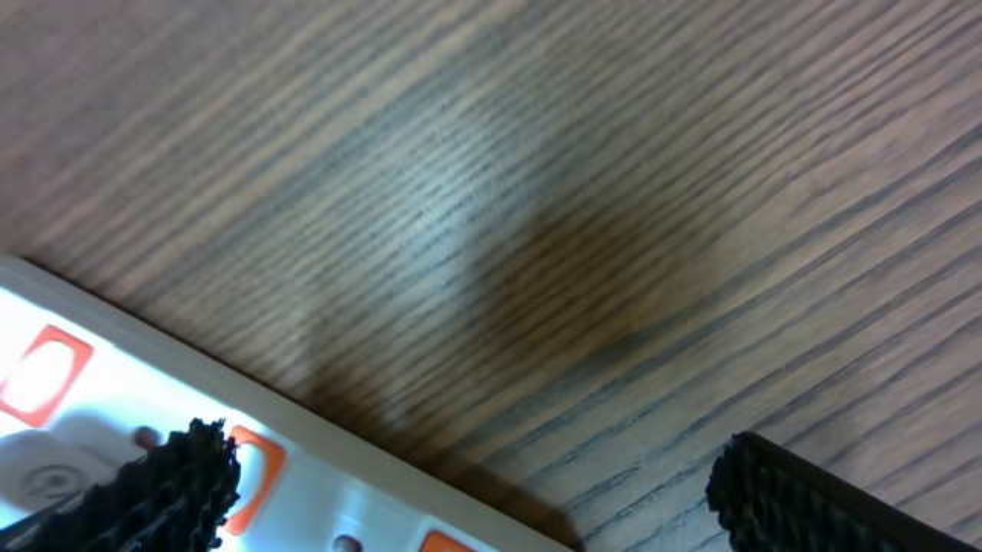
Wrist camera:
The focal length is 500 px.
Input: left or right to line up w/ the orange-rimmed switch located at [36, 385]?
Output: Looks like left.
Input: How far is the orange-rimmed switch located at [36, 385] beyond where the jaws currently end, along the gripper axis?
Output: Approx. 2.4 cm.
